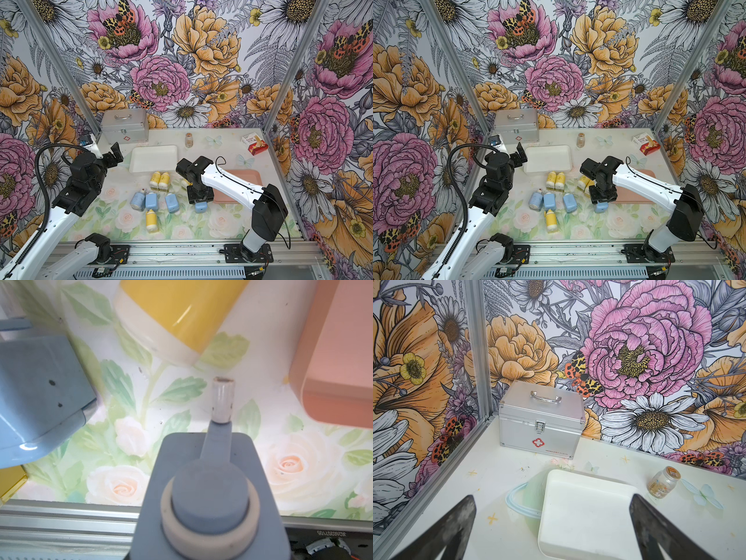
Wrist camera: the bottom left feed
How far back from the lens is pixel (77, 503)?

Somewhere near 25.5 cm.

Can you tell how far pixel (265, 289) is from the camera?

The depth is 14.4 cm.

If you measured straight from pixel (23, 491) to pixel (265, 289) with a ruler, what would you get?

approx 31.6 cm

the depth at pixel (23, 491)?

Pixel (23, 491) sits about 24.8 cm away.

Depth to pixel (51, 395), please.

About 13.9 cm from the camera.

